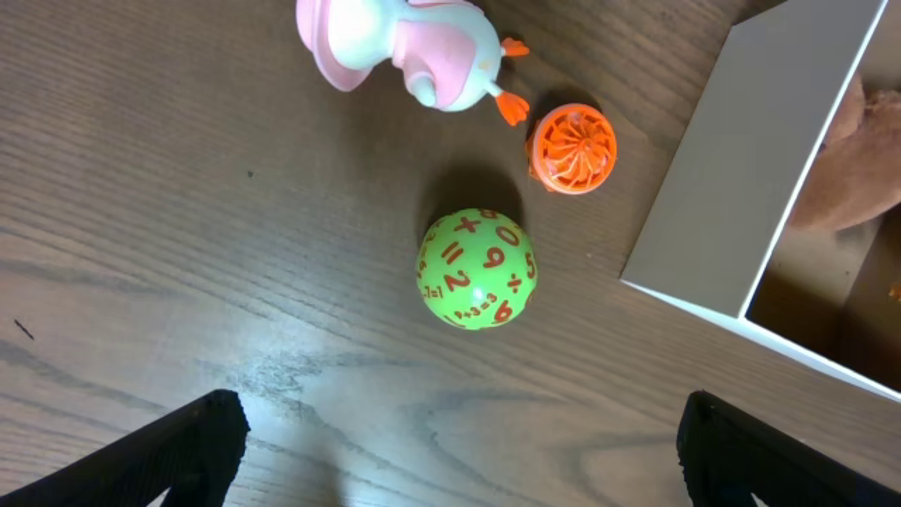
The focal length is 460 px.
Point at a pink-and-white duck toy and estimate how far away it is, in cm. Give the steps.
Pixel: (432, 34)
Edge pixels: (297, 24), (498, 65)
Apparent size = √((498 - 297)² + (65 - 24)²) = 205 px
Real size ≈ 10.1 cm
Distance from the camera = focal length × real size / apparent size = 460 × 10.1 / 205 = 22.7 cm
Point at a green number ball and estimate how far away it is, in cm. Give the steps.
Pixel: (476, 272)
Edge pixels: (477, 209), (477, 328)
Apparent size = 328 - 209 = 119 px
Real size ≈ 6.2 cm
Distance from the camera = focal length × real size / apparent size = 460 × 6.2 / 119 = 24.0 cm
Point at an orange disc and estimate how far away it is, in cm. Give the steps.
Pixel: (570, 145)
Edge pixels: (571, 104), (571, 193)
Apparent size = 193 - 104 = 89 px
Real size ≈ 5.1 cm
Distance from the camera = focal length × real size / apparent size = 460 × 5.1 / 89 = 26.4 cm
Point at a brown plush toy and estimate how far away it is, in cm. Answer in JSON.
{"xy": [852, 185], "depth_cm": 23.9}
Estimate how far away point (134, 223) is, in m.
0.25
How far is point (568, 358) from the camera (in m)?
0.31
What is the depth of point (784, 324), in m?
0.33
